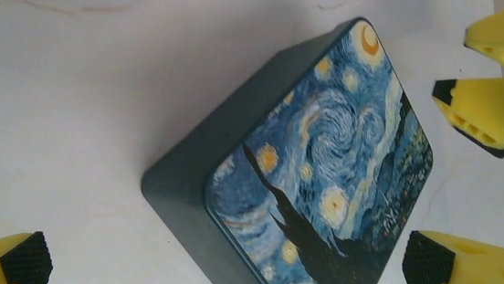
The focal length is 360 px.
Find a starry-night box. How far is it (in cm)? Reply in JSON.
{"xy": [288, 194], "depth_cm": 17.8}
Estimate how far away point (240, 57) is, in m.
0.268
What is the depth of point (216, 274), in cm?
20.7
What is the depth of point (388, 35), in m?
0.392
